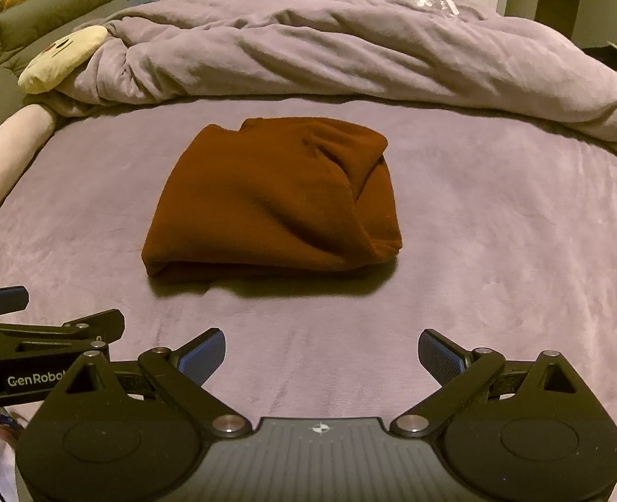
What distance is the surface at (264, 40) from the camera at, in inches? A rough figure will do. Depth: 18 inches.
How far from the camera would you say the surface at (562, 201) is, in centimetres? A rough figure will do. The depth is 31 centimetres.
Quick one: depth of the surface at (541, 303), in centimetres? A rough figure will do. Around 23 centimetres.
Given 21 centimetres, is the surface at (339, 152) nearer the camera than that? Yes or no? no
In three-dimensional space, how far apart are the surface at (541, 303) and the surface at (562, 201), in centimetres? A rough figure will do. ~19 centimetres
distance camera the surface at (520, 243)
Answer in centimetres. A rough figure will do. I'd estimate 28 centimetres.
